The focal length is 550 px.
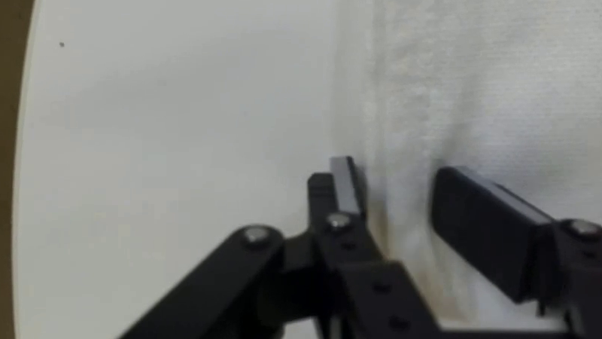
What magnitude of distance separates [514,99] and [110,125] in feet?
0.417

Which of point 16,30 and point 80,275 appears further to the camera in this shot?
point 16,30

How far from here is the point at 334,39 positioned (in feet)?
0.534

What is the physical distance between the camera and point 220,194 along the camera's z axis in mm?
182

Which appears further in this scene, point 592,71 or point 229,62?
point 229,62

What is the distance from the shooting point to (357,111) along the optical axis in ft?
0.543

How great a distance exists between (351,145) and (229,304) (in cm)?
8.0

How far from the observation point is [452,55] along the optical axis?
0.151 meters

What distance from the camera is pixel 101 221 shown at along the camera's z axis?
0.194 meters

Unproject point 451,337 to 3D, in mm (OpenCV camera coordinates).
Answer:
(26, 29, 98)

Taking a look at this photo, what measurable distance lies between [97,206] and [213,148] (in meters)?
0.049

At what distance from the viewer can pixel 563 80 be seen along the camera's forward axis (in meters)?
0.148

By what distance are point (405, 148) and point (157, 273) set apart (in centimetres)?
9.7

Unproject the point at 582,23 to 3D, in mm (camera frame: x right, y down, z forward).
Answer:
(75, -39, 145)

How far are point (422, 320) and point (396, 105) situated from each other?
0.245 feet

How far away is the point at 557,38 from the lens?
147 mm

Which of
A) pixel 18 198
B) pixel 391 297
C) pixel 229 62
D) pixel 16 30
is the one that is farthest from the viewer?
pixel 16 30

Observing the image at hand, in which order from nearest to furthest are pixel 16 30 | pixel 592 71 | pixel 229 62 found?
1. pixel 592 71
2. pixel 229 62
3. pixel 16 30

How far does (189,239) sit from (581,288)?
0.405 feet

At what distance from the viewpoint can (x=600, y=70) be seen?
14.7 cm

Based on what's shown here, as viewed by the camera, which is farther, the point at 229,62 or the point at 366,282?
the point at 229,62

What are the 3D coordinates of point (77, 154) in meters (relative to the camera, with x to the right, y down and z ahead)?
(-0.077, -0.005, 0.190)

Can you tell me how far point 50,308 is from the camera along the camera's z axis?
20.6cm
